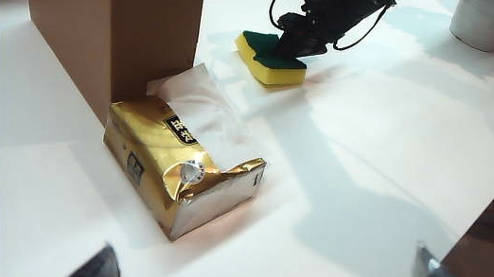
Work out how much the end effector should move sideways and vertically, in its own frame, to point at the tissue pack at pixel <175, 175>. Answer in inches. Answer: Left by 4.3 in, down by 6.7 in
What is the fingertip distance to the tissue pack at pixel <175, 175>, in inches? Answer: ~12.0 in
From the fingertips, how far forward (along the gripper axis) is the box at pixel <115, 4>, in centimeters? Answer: ~28.6 cm
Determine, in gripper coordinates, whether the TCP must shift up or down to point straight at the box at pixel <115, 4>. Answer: Down
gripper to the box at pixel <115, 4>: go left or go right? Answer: Left
